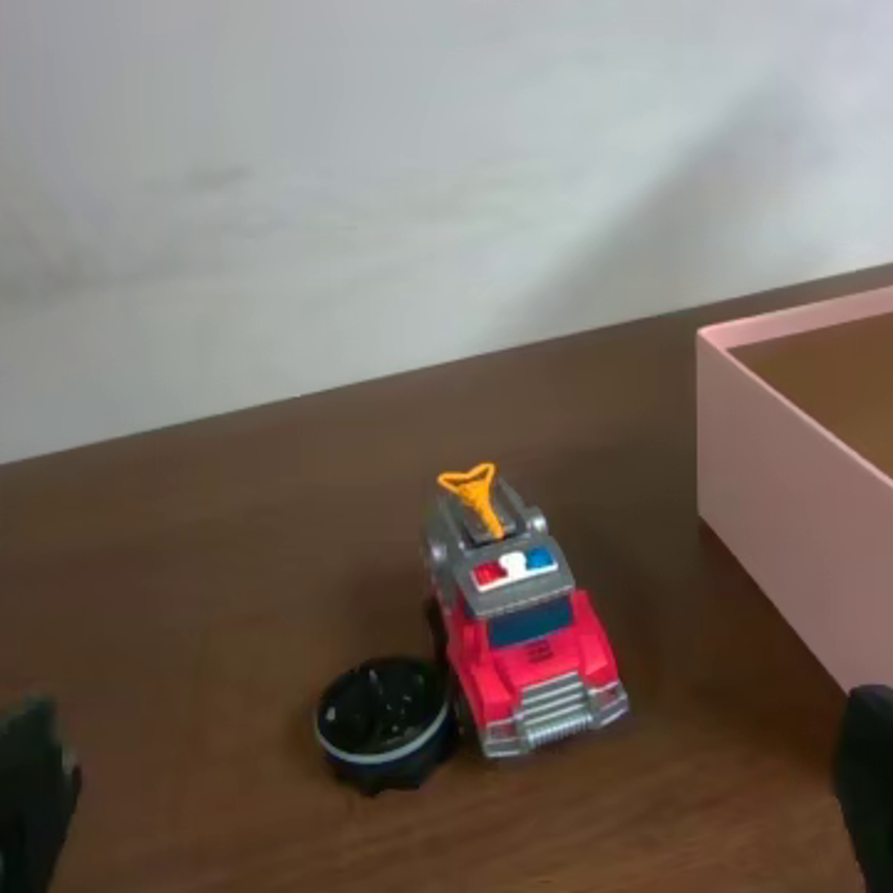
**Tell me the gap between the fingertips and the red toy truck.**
approx. 197 millimeters

